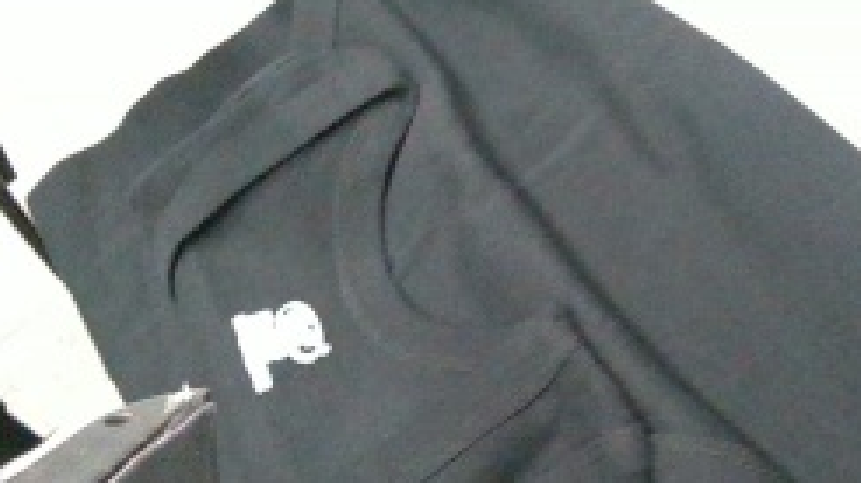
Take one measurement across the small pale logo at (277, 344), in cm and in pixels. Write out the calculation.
Physical span ≈ 2.5 cm
Edge pixels: (242, 357), (321, 328)
Apparent span = √((321 − 242)² + (357 − 328)²) = 84 px
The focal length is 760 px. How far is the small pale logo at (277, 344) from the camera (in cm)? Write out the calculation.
Depth = focal length × physical span / apparent span = 760 × 2.5 / 84 = 22.6 cm
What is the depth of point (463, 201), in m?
0.224
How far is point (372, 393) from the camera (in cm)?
21.4
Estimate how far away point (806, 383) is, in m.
0.188
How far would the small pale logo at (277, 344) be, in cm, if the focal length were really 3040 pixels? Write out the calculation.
Depth = focal length × physical span / apparent span = 3040 × 2.5 / 84 = 90.5 cm
